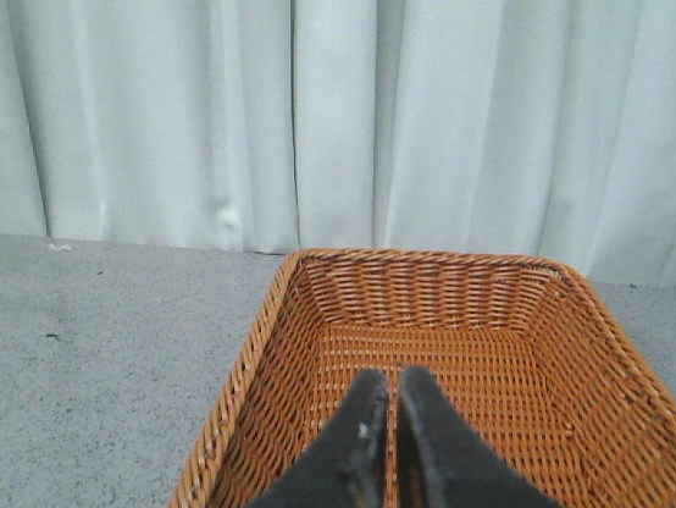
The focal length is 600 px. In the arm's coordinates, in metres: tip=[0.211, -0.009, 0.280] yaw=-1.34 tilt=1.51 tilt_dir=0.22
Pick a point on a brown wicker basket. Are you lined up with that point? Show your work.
Brown wicker basket: pixel (530, 354)
Going straight down, the gripper lands: below the image
Error right in the image ≈ 0.132 m
Error up in the image ≈ 0.306 m
Image right, in the arm's axes = (cos(yaw), sin(yaw)) = (cos(-1.34), sin(-1.34)) = (0.229, -0.973)
Image up, in the arm's axes = (-sin(yaw), cos(yaw)) = (0.973, 0.229)
Move = error right × image right + error up × image up = 0.132 × (0.229, -0.973) + 0.306 × (0.973, 0.229) = (0.328, -0.058) m
New position = tip + move = (0.211, -0.009) + (0.328, -0.058) = (0.539, -0.067) m
Distance to move = √(0.328² + (-0.058)²) = 0.333 m
Lined up (within 0.02 m)? 0.333 ≥ 0.02, so no
